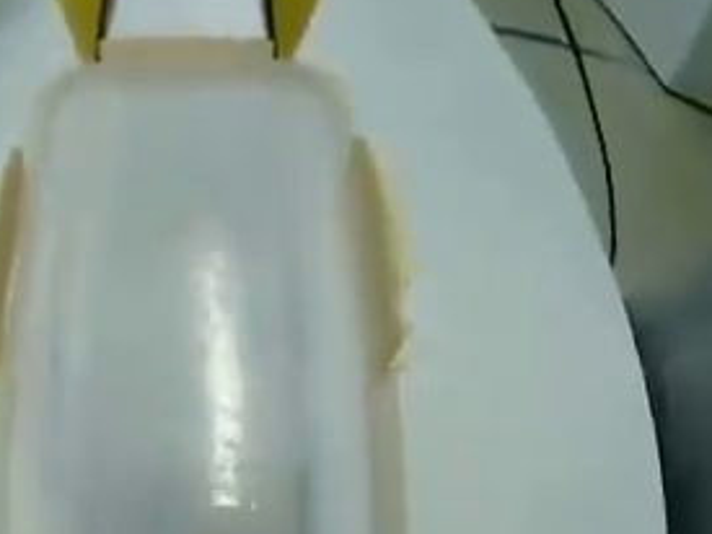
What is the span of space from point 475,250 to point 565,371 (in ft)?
0.307

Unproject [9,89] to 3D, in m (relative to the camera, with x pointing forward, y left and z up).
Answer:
(0.355, 0.259, 0.154)

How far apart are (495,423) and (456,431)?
2.5 centimetres

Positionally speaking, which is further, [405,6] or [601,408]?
[405,6]

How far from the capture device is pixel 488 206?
369 mm

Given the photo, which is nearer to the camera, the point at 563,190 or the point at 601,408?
the point at 601,408

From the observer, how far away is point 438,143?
391 millimetres

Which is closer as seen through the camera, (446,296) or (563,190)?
(446,296)

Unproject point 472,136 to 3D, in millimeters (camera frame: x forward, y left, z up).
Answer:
(404, -93, 99)

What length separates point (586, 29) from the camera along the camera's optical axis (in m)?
2.300

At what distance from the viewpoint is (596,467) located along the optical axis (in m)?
0.289

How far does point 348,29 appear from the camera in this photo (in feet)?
1.480

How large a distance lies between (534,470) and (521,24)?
2.278 m

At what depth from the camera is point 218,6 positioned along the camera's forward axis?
444 mm

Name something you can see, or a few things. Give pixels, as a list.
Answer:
- container (190,335)

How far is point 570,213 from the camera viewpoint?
38.6 cm

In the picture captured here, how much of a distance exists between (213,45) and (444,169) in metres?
0.229

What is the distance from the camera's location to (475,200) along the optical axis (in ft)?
1.209
